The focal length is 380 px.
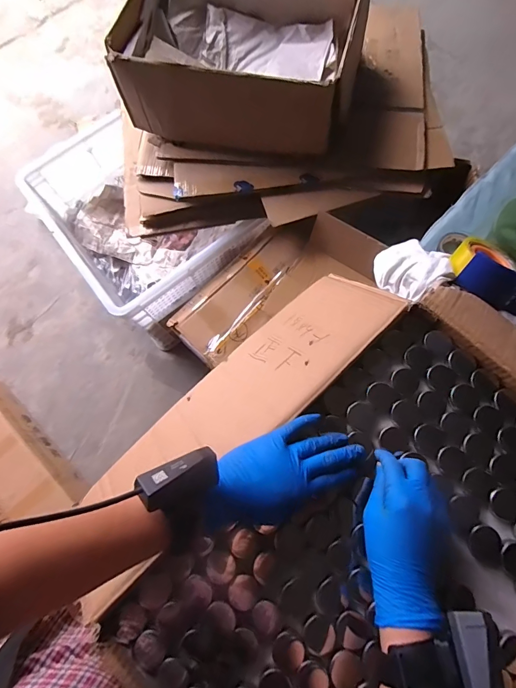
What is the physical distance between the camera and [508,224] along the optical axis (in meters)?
0.638

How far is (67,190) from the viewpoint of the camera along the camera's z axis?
1.197m

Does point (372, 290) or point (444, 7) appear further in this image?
point (444, 7)

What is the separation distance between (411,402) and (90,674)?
43.8 centimetres

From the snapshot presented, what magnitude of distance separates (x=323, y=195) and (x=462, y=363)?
2.017 feet

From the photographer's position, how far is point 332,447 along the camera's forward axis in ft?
1.439

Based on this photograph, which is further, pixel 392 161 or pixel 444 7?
pixel 444 7

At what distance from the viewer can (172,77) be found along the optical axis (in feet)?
2.657

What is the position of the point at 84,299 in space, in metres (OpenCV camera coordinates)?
(-0.634, -0.167, 1.429)

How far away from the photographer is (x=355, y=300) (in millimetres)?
524

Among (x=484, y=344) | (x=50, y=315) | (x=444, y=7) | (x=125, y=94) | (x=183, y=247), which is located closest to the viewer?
(x=484, y=344)

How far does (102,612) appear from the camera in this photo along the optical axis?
0.422 meters

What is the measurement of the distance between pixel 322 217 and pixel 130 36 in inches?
23.34

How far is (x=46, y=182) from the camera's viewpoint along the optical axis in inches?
44.57

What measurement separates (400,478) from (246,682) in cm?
26.4

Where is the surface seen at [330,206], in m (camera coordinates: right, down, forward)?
(0.183, -0.344, 0.937)

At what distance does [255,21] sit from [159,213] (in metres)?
0.573

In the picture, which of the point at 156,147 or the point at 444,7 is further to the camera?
the point at 444,7

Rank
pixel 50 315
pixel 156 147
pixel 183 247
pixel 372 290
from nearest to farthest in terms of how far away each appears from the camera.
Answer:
pixel 372 290 < pixel 156 147 < pixel 183 247 < pixel 50 315

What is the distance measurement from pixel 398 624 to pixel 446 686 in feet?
0.163

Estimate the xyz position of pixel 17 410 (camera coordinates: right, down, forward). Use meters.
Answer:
(-0.776, 0.213, 1.290)

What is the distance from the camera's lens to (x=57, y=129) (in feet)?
5.177

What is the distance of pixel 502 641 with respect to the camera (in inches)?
16.23
